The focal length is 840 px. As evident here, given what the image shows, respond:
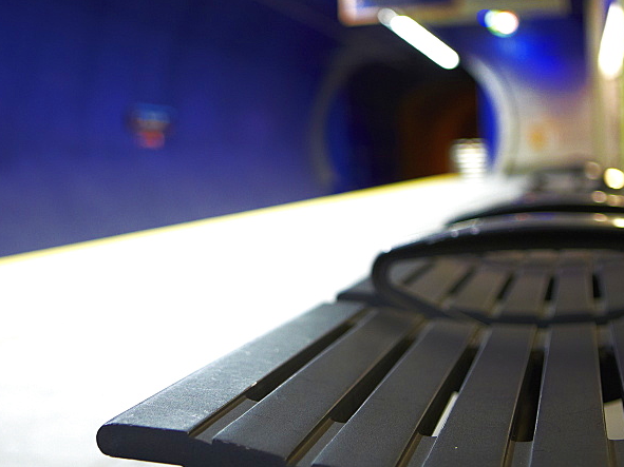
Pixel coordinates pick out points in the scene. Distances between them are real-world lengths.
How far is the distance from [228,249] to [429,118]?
2791cm

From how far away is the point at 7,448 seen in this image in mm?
2470

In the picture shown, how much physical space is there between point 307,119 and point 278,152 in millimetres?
2344

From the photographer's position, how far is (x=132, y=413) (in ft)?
3.30

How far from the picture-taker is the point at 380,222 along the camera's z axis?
9.30 meters

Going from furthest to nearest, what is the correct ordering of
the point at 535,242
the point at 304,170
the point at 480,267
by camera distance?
1. the point at 304,170
2. the point at 480,267
3. the point at 535,242

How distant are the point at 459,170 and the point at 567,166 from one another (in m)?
30.4

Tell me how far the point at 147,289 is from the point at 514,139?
16316 mm

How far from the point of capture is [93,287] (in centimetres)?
532

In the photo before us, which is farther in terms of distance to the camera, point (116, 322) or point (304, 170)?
point (304, 170)

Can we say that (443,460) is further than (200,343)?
No

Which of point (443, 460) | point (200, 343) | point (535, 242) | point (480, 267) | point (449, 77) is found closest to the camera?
point (443, 460)

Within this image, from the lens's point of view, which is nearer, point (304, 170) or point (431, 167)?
point (304, 170)

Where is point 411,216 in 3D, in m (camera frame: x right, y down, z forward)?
(1.14, -0.20, 9.97)

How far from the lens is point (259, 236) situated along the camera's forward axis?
8.55 metres

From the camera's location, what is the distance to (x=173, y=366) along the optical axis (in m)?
3.48

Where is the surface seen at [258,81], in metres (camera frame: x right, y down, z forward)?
(-1.04, -2.95, 16.24)

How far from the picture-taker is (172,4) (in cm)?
1201

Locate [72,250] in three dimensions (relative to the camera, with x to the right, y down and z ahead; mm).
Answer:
(-2185, 158, 7541)

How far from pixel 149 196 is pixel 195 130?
199cm

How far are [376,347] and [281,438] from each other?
490mm

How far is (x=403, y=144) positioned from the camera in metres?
30.9

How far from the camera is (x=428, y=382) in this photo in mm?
1237
